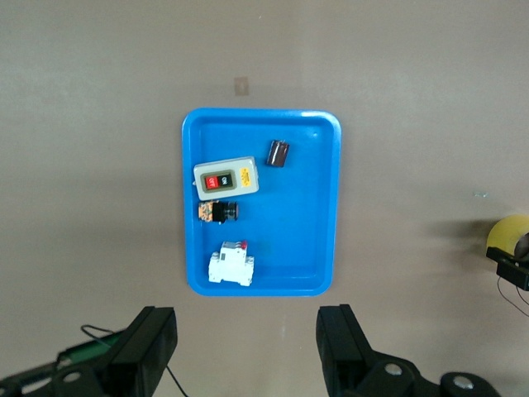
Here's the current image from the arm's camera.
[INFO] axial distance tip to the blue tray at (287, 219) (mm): 427
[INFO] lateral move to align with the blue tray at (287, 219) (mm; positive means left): -46
